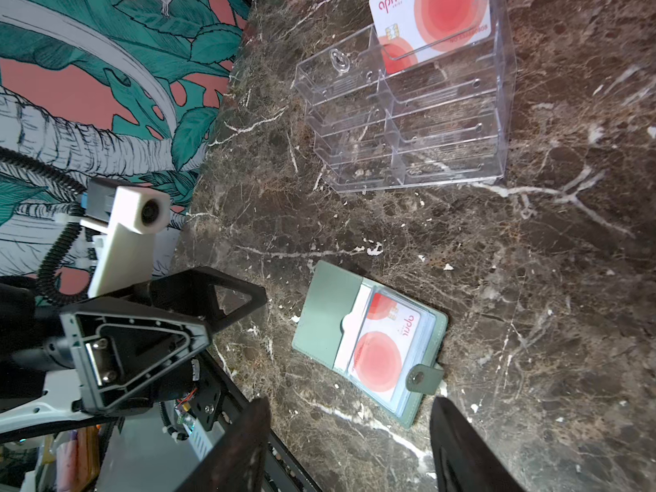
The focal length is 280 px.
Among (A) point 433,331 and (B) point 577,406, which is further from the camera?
(A) point 433,331

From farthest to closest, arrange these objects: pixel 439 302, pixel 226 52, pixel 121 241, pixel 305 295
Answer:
pixel 226 52, pixel 305 295, pixel 439 302, pixel 121 241

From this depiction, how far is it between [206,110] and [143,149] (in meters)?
0.171

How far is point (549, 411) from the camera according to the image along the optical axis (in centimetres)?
18.3

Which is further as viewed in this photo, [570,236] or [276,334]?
[276,334]

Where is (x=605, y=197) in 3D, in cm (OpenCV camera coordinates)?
(20.3, -3.4, 18.8)

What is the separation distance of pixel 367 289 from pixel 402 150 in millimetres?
153

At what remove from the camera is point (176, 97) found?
26.41 inches

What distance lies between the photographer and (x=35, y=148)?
0.546 meters

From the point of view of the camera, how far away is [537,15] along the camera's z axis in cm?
24.6

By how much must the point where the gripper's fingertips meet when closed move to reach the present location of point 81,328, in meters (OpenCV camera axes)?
(-0.156, -0.006, 0.087)

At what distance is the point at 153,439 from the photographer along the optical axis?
563 mm

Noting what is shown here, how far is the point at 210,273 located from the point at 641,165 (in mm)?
356

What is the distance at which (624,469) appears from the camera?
15.4 cm

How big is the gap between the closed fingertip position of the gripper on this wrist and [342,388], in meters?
0.231

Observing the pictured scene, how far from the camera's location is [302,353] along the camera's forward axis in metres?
0.353

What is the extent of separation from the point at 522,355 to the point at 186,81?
802 mm

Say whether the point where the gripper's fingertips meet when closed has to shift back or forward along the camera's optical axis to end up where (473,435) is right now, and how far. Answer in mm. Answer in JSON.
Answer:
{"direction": "back", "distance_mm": 23}

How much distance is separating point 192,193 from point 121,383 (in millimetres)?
627

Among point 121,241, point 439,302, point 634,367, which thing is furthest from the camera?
point 439,302

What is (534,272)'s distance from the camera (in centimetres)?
20.7

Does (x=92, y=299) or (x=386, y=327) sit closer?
(x=92, y=299)

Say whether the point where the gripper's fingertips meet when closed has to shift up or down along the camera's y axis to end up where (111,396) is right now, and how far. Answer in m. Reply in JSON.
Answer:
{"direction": "down", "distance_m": 0.038}

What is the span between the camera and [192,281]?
281 mm

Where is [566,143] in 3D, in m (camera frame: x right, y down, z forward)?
(0.193, -0.077, 0.210)

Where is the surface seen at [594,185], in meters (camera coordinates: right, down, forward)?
(0.200, -0.042, 0.193)

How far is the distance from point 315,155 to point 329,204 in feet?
0.290
